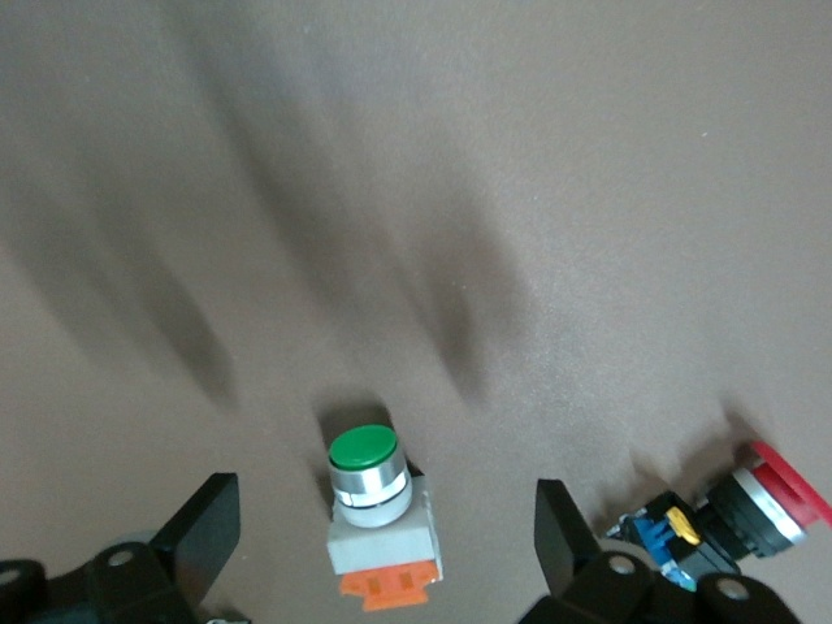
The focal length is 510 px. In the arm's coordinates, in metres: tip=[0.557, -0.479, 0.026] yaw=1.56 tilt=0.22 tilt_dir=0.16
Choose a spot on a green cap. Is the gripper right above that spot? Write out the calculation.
Green cap: at (363, 447)
Going straight down, the gripper lands at: (388, 494)
Offset right in the picture ~ -0.009 m
Offset up in the picture ~ 0.014 m
Picture right, in the arm's axes = (cos(yaw), sin(yaw)) = (cos(1.56), sin(1.56)) = (0.011, 1.000)
Picture up, in the arm's axes = (-sin(yaw), cos(yaw)) = (-1.000, 0.011)
Move = offset right * picture right + offset up * picture up = -0.009 * (0.011, 1.000) + 0.014 * (-1.000, 0.011) = (-0.014, -0.009) m
Goal = tip + move = (0.557, -0.479) + (-0.014, -0.009) = (0.543, -0.488) m
Length of the move = sqrt((-0.014)**2 + (-0.009)**2) = 0.017 m
Lined up (within 0.02 m)? 0.017 < 0.02, so yes
